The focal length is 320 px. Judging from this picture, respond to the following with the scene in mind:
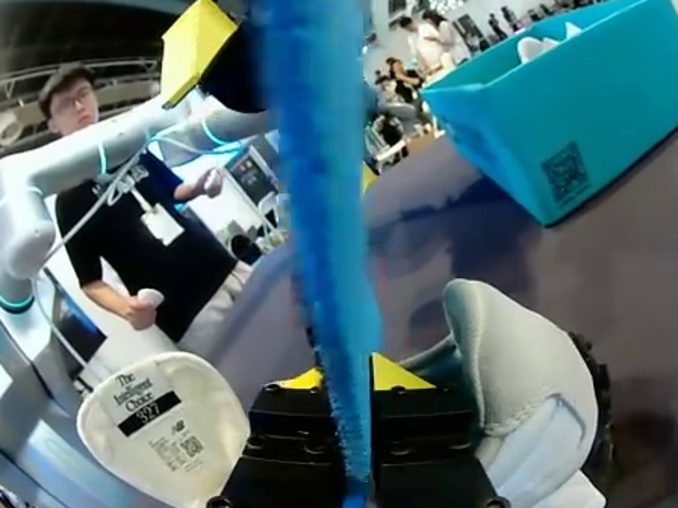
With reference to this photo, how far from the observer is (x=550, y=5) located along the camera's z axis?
4.023m

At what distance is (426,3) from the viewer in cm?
515.0

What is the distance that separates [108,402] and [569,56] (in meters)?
0.362

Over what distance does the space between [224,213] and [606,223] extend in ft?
12.823

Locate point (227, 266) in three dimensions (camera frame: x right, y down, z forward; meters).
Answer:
(-0.369, 0.045, 1.015)

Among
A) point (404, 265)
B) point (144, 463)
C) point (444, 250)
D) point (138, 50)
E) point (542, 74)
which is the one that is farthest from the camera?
point (138, 50)

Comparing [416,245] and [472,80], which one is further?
[472,80]

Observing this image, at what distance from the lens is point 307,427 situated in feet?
0.247

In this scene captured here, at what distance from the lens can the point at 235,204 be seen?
3.908 metres

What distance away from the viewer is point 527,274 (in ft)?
0.749

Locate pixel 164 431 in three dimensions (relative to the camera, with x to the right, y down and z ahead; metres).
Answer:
(-0.073, 0.074, 0.102)

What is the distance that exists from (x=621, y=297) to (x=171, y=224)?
3.482 ft

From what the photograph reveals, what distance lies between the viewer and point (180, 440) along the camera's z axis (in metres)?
0.106

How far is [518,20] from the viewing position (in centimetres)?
452.7

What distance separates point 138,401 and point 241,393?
0.323 metres

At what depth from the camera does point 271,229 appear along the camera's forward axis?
146.40 inches

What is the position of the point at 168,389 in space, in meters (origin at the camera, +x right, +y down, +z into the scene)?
(-0.072, 0.057, 0.112)

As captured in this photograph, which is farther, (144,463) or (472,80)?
(472,80)

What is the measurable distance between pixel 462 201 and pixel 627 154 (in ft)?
0.764

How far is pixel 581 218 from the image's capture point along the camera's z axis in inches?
8.69

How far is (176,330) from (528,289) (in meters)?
0.970

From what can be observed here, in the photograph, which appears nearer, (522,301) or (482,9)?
(522,301)

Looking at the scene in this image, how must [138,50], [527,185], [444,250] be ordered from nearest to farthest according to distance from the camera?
[527,185], [444,250], [138,50]
